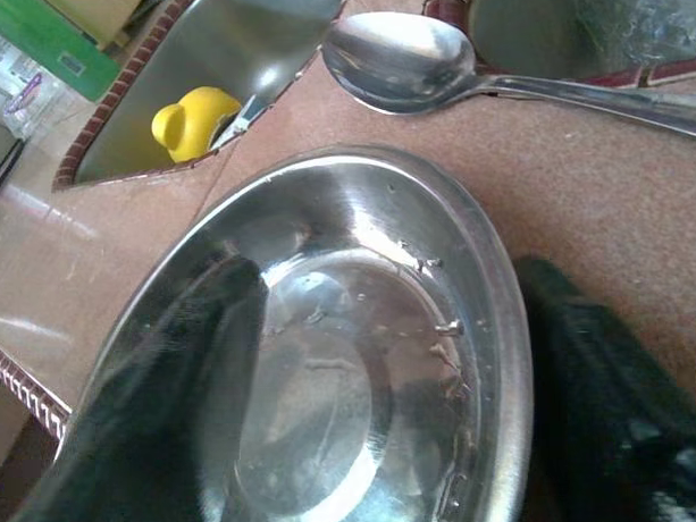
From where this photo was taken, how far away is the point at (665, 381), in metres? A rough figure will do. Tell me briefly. Close to 0.06m.
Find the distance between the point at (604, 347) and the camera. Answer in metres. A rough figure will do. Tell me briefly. The depth is 0.07m.
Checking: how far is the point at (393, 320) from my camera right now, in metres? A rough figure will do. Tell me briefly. Roughly 0.13m from the viewpoint.
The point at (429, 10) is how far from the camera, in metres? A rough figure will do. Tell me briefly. Maybe 0.19m.
